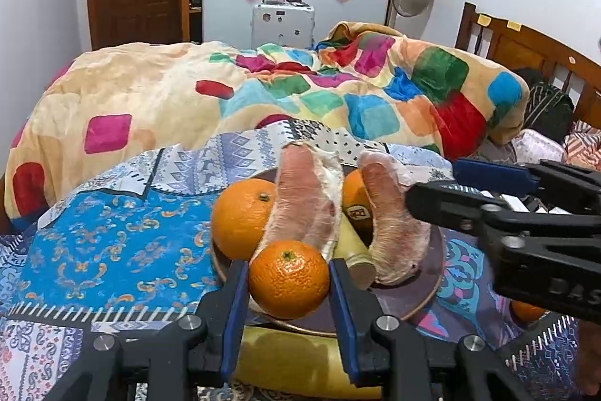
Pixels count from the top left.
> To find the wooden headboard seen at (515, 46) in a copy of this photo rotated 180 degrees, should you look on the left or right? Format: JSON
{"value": "left"}
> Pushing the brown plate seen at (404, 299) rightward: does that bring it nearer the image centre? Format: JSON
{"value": "no"}
